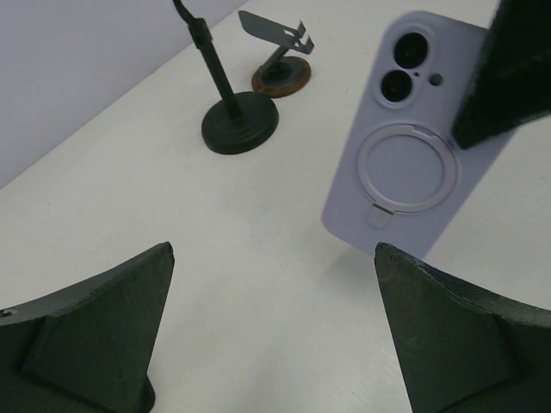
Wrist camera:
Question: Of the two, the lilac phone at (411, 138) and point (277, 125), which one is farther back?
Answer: point (277, 125)

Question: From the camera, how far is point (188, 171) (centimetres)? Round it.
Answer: ~46 cm

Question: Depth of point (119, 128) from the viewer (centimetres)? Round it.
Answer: ~55 cm

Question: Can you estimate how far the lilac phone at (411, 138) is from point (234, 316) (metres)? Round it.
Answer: ~0.23 m

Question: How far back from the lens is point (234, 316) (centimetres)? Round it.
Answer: ~33 cm

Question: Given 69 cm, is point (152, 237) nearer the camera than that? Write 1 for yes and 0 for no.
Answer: 1

